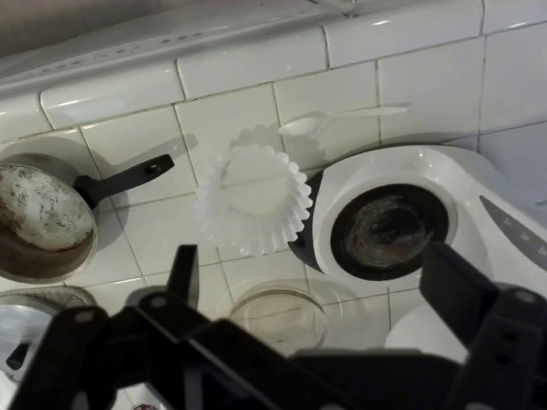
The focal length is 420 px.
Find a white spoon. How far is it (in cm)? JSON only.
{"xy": [301, 127], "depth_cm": 47.1}
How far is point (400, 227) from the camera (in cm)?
48.8
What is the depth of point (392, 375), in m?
0.089
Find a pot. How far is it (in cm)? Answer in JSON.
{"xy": [23, 211], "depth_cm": 51.9}
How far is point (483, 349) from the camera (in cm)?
8.8
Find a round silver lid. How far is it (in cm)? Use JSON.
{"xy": [10, 323], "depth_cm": 57.7}
